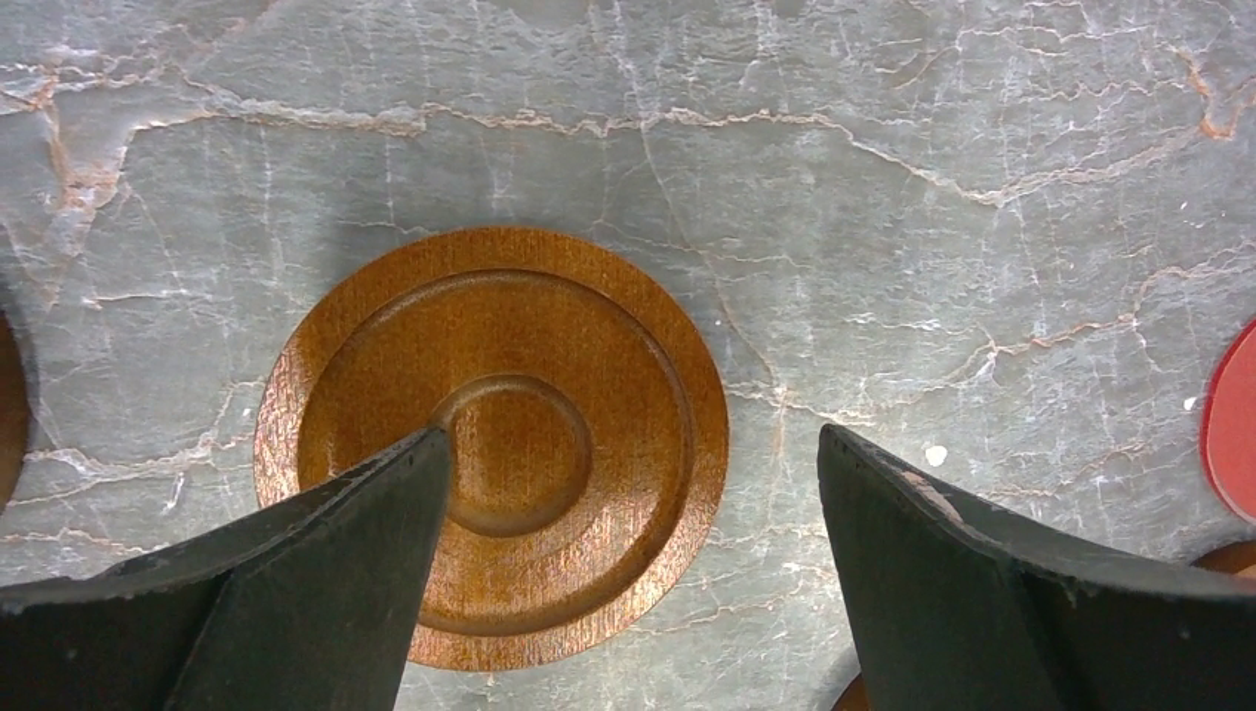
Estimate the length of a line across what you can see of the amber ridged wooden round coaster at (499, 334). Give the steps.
Real size ≈ 10.6 cm
Edge pixels: (350, 279), (658, 599)
Size in pixels = √((658 - 350)² + (599 - 279)²) = 444 px
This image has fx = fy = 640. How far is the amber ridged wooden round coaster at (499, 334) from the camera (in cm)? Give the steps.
Depth = focal length × real size / size in pixels = 640 × 10.6 / 444 = 15.3 cm
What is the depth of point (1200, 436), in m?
0.217
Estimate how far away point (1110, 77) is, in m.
0.182
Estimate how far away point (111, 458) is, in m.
0.142
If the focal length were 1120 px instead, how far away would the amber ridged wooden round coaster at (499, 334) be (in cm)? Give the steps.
Depth = focal length × real size / size in pixels = 1120 × 10.6 / 444 = 26.7 cm
